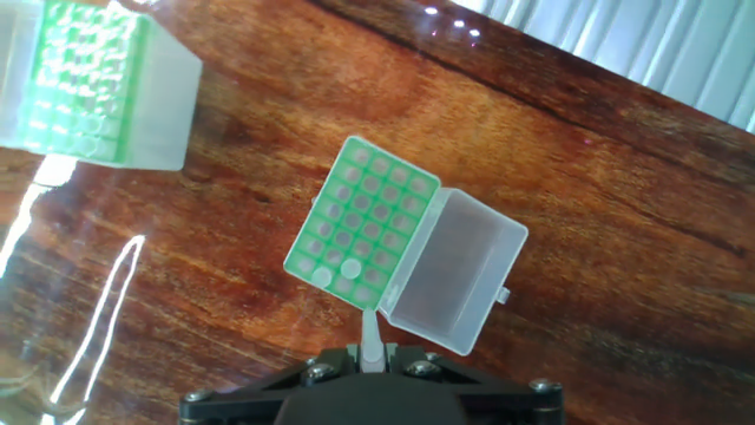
I'd like the real length of the shorter green-topped box at (405, 247), please.

The span of the shorter green-topped box at (405, 247) along its longest direction is 0.189 meters.

Is the shorter green-topped box at (405, 247)'s width under 0.05 meters?

no

Estimate depth: the shorter green-topped box at (405, 247).

Measured from the camera, the shorter green-topped box at (405, 247) is 0.434 meters away.

